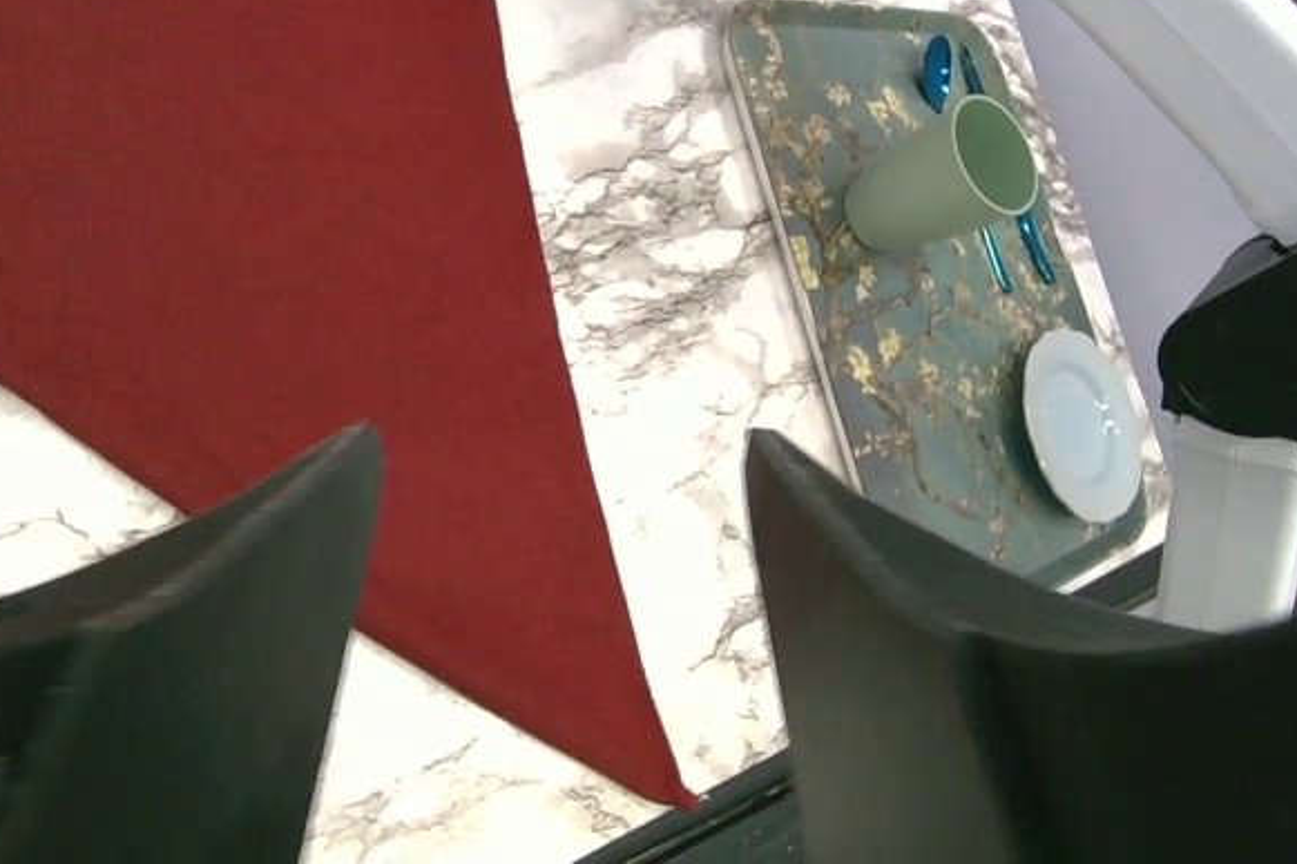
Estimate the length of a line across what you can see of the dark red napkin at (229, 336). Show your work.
True span ≈ 25.0 cm
Edge pixels: (11, 390), (540, 260)
Span in pixels = √((540 - 11)² + (390 - 260)²) = 545 px
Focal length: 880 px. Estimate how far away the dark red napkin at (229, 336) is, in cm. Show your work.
Distance from the camera = focal length × true span / span in pixels = 880 × 25.0 / 545 = 40.4 cm
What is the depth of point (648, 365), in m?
0.50
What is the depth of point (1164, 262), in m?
0.76
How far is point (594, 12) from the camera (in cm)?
54.7
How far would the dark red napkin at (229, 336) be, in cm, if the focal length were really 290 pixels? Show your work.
Distance from the camera = focal length × true span / span in pixels = 290 × 25.0 / 545 = 13.3 cm
